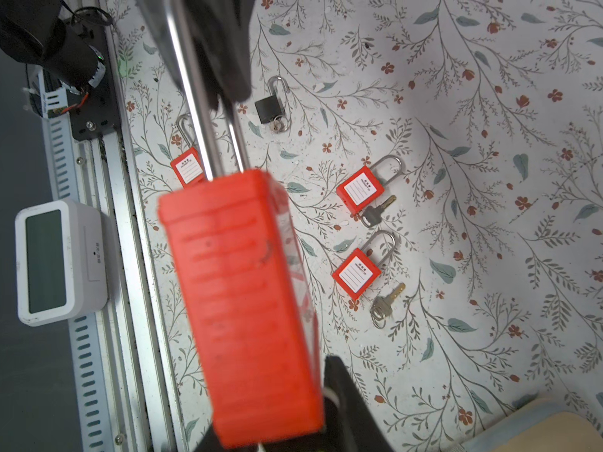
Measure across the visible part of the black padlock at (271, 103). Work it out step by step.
Real span ≈ 7.1 cm
Edges: (271, 126), (272, 76)
Apparent span = √((272 - 271)² + (126 - 76)²) = 50 px
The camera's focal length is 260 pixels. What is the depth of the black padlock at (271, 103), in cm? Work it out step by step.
Distance = focal length × real span / apparent span = 260 × 7.1 / 50 = 36.9 cm
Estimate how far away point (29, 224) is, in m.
0.315
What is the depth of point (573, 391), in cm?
28.3
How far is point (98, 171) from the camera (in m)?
0.374
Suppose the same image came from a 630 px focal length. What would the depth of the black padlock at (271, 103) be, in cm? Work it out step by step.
Distance = focal length × real span / apparent span = 630 × 7.1 / 50 = 89.5 cm
